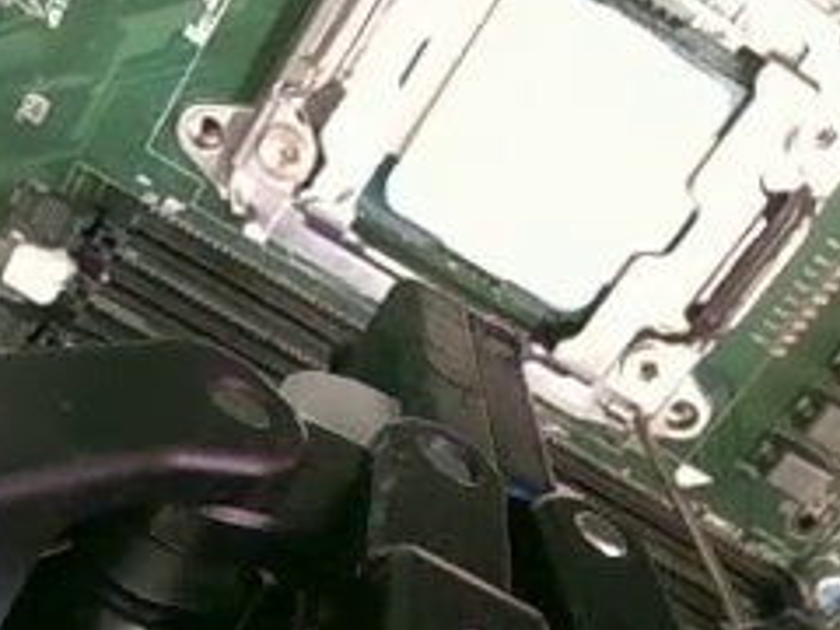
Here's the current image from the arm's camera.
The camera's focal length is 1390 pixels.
Which direction, left or right, should a viewer glance to move from the metal-framed socket over to the cpu in this picture?
(A) left
(B) right
B

Sorting detections by x descending, would the cpu come after or before an object sitting exactly at the image centre?
(A) before
(B) after
A

Which way should the metal-framed socket slide to get closer to the centre of the photo, left or right?
(A) right
(B) left
A

